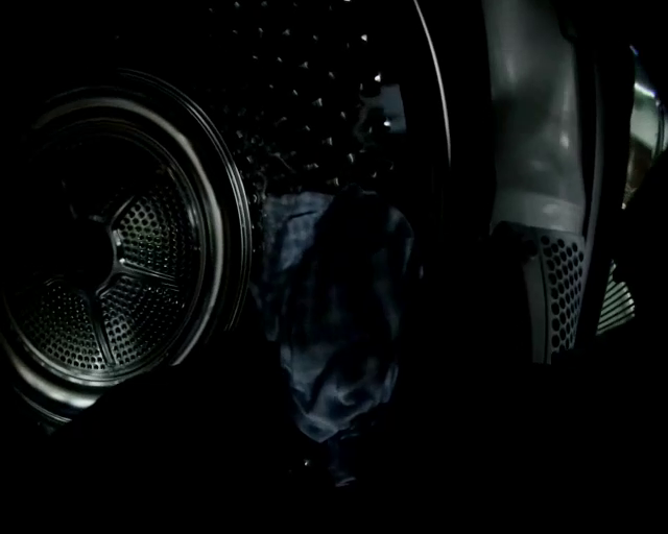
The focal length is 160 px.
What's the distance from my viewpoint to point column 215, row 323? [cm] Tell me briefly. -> About 25.2cm from the camera.
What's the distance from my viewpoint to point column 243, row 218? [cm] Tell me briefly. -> About 27.4cm from the camera.
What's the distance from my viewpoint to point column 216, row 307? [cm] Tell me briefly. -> About 25.8cm from the camera.
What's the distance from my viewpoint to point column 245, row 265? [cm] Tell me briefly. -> About 28.9cm from the camera.
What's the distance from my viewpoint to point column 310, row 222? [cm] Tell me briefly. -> About 18.0cm from the camera.
